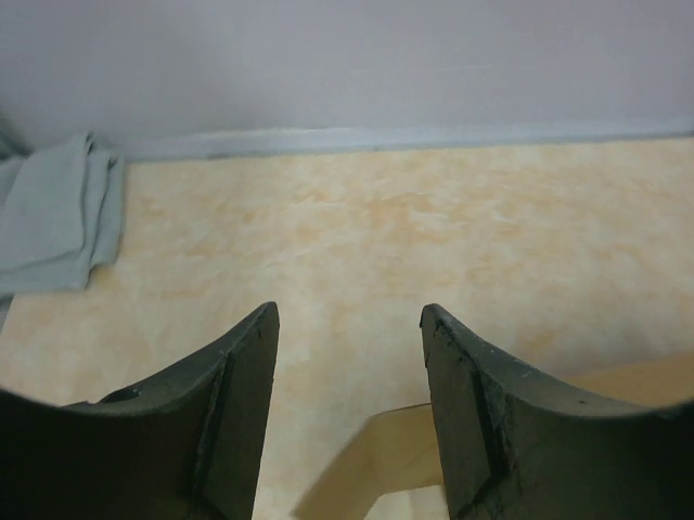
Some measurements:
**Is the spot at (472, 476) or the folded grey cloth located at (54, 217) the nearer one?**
The spot at (472, 476)

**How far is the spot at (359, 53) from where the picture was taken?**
18 inches

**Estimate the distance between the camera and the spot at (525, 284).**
18 inches

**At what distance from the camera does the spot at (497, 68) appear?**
19 inches

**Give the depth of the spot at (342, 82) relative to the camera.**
19 inches

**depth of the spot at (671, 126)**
21 inches

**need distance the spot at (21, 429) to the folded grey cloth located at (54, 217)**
21 inches

